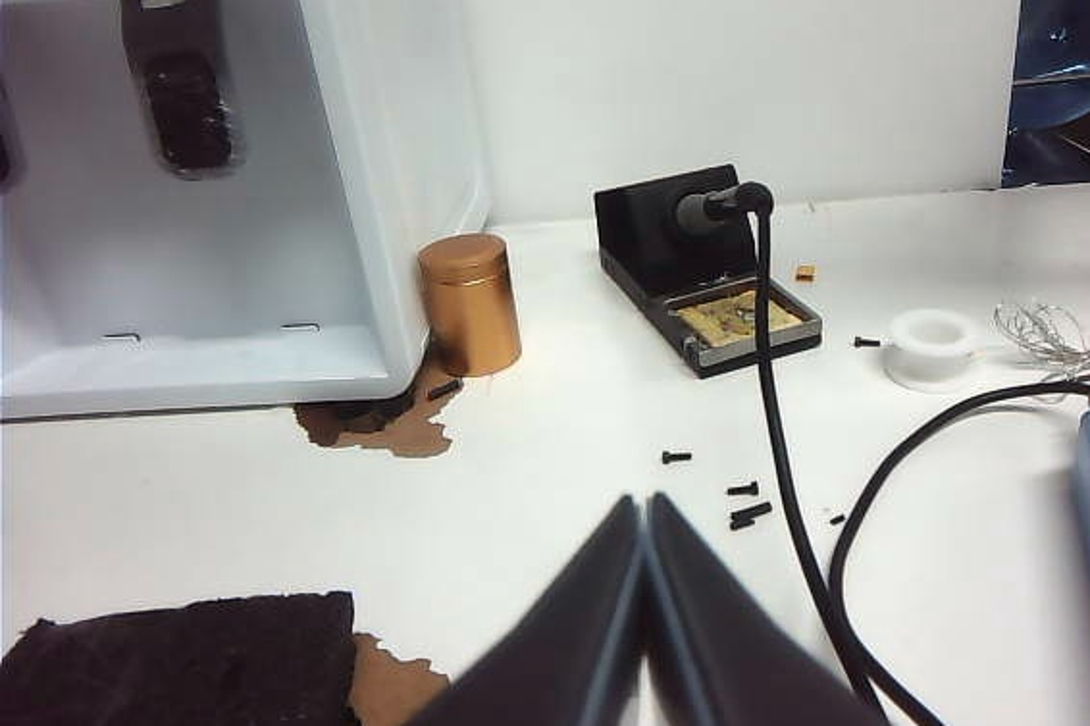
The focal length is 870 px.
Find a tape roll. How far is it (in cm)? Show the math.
Position in the image: (931, 347)
Opposite edges: (923, 389), (935, 309)
Span in the image = √((935 - 923)² + (389 - 309)²) = 81 px
Actual span ≈ 4.3 cm
Distance from the camera = focal length × actual span / span in the image = 870 × 4.3 / 81 = 46.2 cm
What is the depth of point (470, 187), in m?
0.586
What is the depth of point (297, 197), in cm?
43.5
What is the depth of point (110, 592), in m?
0.345
